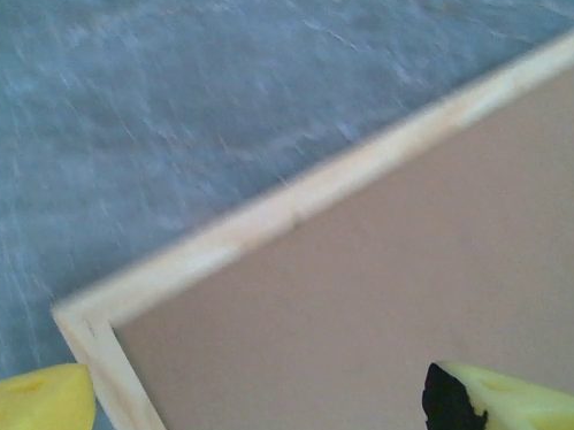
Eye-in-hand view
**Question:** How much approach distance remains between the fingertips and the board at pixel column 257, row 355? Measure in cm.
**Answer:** approximately 8.2 centimeters

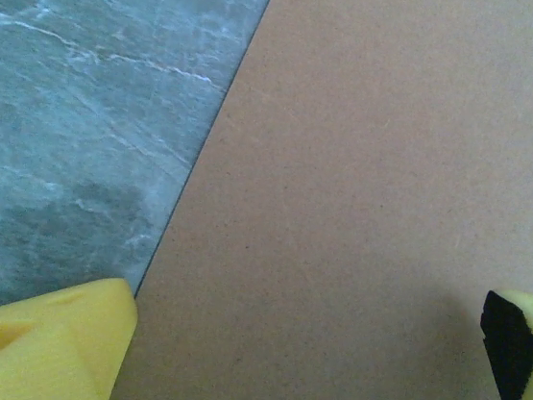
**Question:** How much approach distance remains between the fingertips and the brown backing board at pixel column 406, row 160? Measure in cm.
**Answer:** approximately 4.4 centimeters

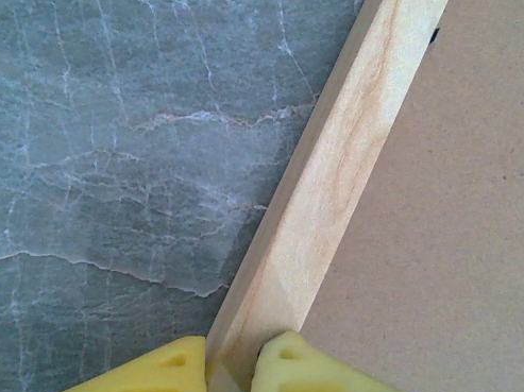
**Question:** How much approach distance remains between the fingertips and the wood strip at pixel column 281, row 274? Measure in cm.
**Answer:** approximately 0.7 centimeters

